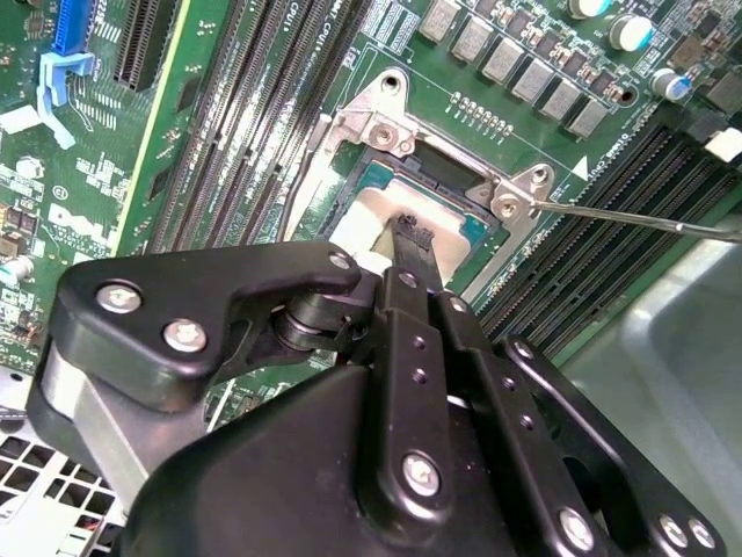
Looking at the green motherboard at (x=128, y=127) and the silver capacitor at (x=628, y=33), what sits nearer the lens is the silver capacitor.
